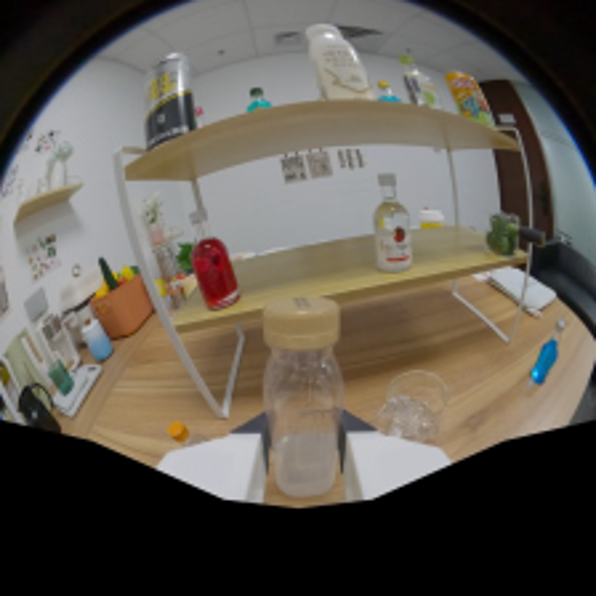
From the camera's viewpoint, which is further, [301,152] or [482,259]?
[301,152]

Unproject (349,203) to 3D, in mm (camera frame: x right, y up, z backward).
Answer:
(452, 842, -1881)

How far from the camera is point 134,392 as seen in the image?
34.6cm

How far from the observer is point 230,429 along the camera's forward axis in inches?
10.43

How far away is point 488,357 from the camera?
10.34 inches

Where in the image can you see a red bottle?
(214, 272)

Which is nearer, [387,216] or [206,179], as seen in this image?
[387,216]

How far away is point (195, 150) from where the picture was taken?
0.549ft

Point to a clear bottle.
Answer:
(301, 400)

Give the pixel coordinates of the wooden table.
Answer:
[533,427]

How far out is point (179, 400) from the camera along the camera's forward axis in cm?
32.3

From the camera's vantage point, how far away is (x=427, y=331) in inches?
14.28

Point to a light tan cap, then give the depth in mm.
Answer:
(301, 320), 87 mm

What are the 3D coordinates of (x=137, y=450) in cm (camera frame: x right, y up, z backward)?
(-24.2, -22.7, -22.2)

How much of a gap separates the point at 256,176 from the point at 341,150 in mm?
766

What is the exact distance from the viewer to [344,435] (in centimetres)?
9.6

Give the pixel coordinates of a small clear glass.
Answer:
[413, 405]

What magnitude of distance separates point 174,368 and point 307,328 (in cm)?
42.2

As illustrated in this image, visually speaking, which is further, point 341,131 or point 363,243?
point 363,243

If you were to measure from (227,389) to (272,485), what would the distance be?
17.4 cm

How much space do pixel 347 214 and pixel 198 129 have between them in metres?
1.957

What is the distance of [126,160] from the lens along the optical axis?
0.916 m

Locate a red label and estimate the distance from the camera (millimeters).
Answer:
[392,230], 199 millimeters
